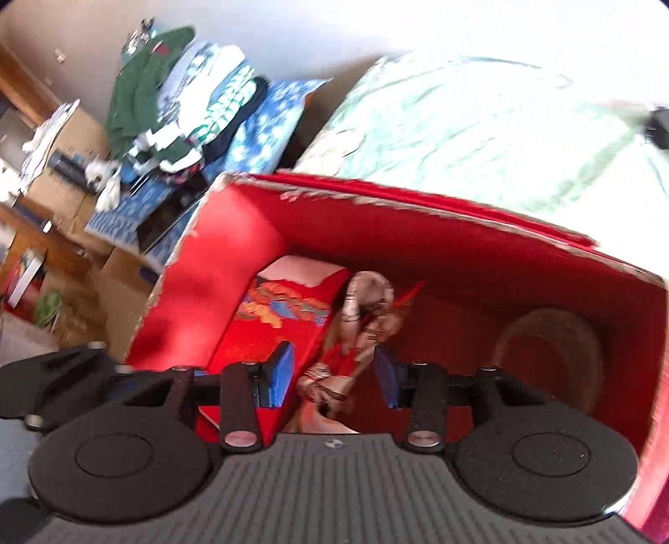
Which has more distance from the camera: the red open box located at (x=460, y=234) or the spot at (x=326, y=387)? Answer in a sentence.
The spot at (x=326, y=387) is further away.
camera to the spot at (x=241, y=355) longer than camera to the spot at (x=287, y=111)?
No
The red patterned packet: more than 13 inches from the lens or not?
No
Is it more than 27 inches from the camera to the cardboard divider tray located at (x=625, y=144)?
No cardboard divider tray in view, so I can't say.
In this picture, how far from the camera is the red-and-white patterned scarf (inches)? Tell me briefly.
Roughly 8.6 inches.
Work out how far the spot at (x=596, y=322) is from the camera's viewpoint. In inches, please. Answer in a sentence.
I'd say 5.8 inches.
